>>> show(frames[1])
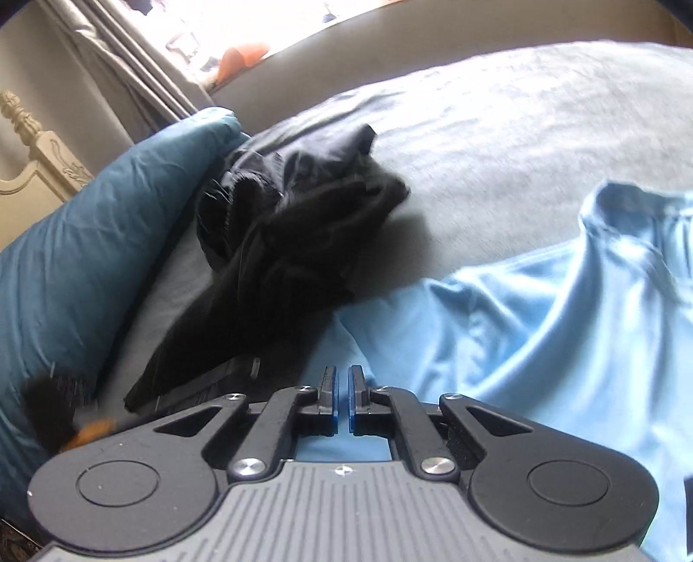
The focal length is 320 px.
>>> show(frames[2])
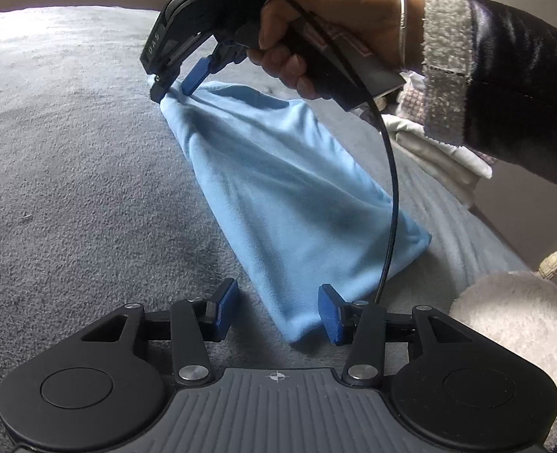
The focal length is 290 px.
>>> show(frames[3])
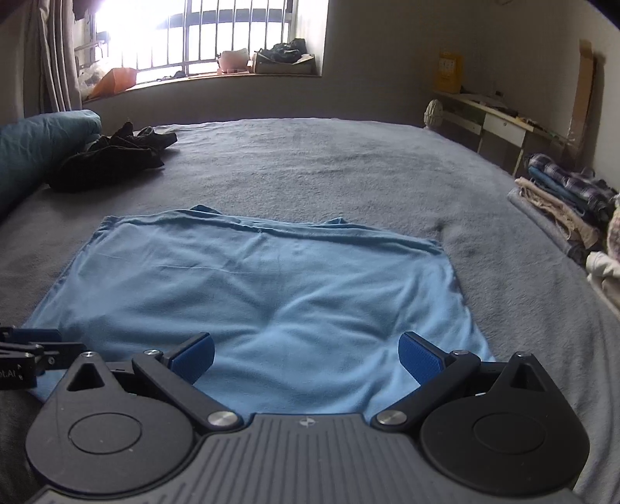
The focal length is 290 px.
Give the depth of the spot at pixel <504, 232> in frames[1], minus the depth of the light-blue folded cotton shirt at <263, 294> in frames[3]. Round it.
-5 cm
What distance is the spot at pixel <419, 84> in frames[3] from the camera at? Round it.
145 cm
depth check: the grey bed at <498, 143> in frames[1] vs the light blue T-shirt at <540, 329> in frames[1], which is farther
The grey bed
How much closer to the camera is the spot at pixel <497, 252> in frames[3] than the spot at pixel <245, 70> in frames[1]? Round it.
66 cm
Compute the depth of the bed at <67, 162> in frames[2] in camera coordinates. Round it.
14 cm
